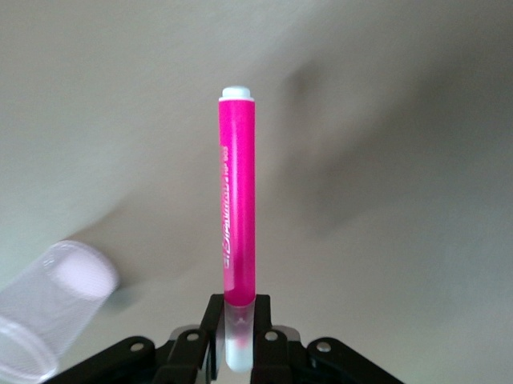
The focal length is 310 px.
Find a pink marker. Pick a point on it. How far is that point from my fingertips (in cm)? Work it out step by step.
Where the fingertips would meet: at (239, 312), depth: about 16.4 cm
Pink marker: at (236, 103), depth: about 12.3 cm
Ahead = object depth - fingertip depth = 12.3 - 16.4 = -4.1 cm
Right of the fingertips: about 0.1 cm
Down from the fingertips: about -9.9 cm
Total distance = sqrt(ahead^2 + right^2 + down^2) = sqrt((-4.1)^2 + 0.1^2 + (-9.9)^2) = 10.7 cm
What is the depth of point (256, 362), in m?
0.097
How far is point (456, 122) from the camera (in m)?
0.192
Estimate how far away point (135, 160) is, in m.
0.251
